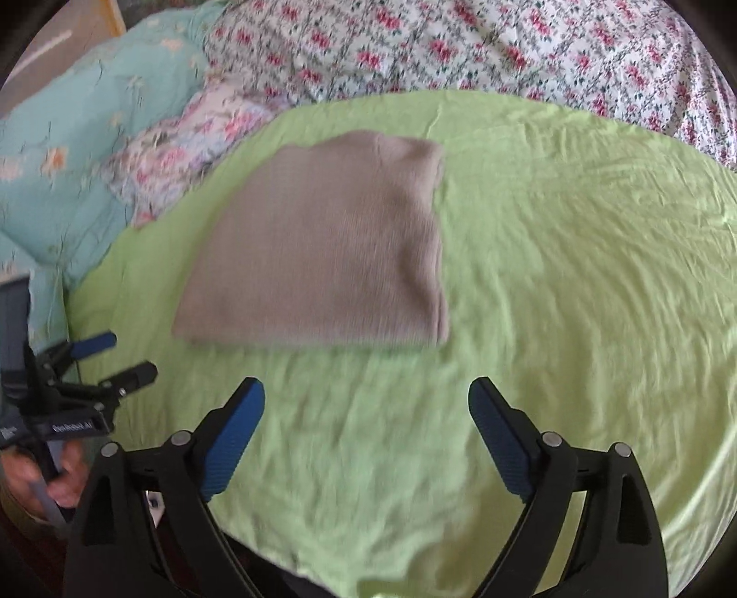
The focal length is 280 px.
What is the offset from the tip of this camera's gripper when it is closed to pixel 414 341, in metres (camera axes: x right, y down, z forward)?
(0.029, -0.013, 0.043)

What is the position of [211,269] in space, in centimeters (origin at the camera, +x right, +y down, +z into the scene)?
(-14.1, -3.1, 23.2)

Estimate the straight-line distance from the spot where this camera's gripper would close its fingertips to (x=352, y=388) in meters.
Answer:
0.065

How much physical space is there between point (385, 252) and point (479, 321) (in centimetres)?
8.7

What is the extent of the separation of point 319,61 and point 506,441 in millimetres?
668

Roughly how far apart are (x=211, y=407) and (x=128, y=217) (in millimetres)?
576

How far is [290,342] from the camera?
195 mm

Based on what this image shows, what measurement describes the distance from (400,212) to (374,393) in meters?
0.130

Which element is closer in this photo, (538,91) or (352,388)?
(352,388)

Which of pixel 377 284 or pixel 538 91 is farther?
pixel 538 91

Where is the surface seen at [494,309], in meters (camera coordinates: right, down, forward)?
(0.099, 0.005, 0.204)

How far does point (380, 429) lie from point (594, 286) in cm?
20.3

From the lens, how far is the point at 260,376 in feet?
0.691

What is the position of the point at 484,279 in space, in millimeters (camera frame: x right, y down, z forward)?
(99, -20, 221)

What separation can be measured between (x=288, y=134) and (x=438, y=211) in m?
0.390

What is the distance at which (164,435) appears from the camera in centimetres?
19.7

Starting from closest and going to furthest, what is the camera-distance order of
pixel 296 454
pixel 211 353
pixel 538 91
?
1. pixel 296 454
2. pixel 211 353
3. pixel 538 91

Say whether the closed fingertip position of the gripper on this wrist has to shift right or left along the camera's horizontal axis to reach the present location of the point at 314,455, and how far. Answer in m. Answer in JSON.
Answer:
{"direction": "left", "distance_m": 0.035}

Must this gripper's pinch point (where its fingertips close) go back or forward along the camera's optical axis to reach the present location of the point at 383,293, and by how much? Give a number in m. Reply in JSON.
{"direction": "forward", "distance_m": 0.060}

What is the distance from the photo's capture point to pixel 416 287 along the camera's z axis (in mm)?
181

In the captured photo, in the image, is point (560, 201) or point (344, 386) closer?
point (344, 386)

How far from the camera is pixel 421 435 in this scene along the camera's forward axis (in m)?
0.163

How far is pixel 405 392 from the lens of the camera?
182 millimetres

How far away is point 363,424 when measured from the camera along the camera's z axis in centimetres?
17.4

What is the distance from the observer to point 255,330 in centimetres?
19.7

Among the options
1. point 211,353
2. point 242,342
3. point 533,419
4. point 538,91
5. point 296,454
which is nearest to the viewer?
point 533,419

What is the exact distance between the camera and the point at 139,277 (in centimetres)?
35.6
